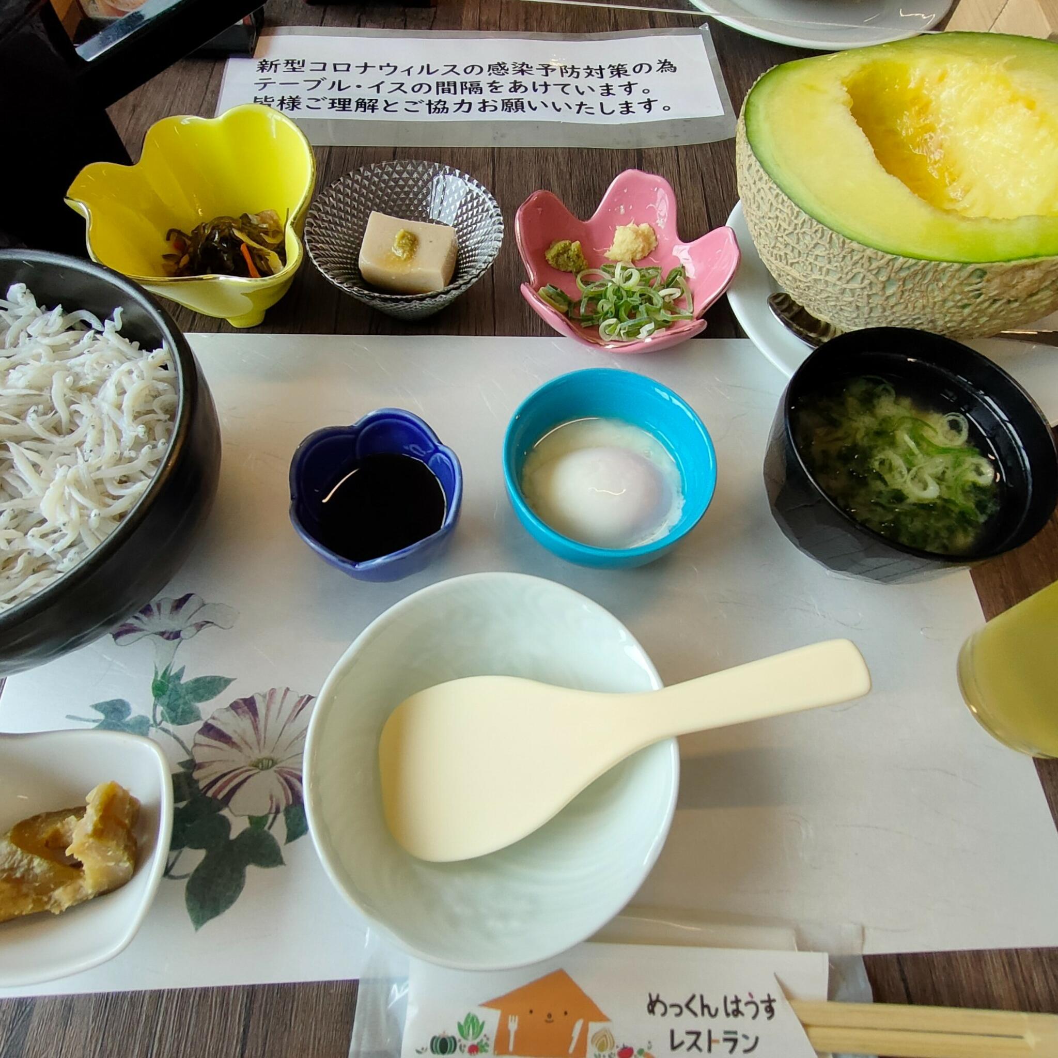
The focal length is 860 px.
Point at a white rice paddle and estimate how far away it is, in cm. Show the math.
Position in the image: (565, 741)
Edges: (383, 791), (861, 660)
Size in pixels = √((861 − 383)² + (791 − 660)²) = 496 px
Actual size ≈ 15.4 cm
Depth = focal length × actual size ÷ size in pixels = 860 × 15.4 ÷ 496 = 26.7 cm
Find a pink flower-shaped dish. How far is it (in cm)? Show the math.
Position in the image: (599, 237)
Edges: (516, 239), (734, 269)
Size in pixels = √((734 − 516)² + (269 − 239)²) = 220 px
Actual size ≈ 10.0 cm
Depth = focal length × actual size ÷ size in pixels = 860 × 10.0 ÷ 220 = 39.1 cm
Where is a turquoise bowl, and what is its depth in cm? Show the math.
Position in the image: (622, 407)
Edges: (510, 422), (715, 483)
Size in pixels = √((715 − 510)² + (483 − 422)²) = 214 px
Actual size ≈ 8.1 cm
Depth = focal length × actual size ÷ size in pixels = 860 × 8.1 ÷ 214 = 32.6 cm
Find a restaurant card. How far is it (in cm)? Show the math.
Position in the image: (483, 82)
Edges: (226, 82), (725, 91)
Size in pixels = √((725 − 226)² + (91 − 82)²) = 499 px
Actual size ≈ 26.9 cm
Depth = focal length × actual size ÷ size in pixels = 860 × 26.9 ÷ 499 = 46.4 cm
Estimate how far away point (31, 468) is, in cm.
29.0
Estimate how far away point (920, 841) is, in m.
0.288
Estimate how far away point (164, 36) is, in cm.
34.1
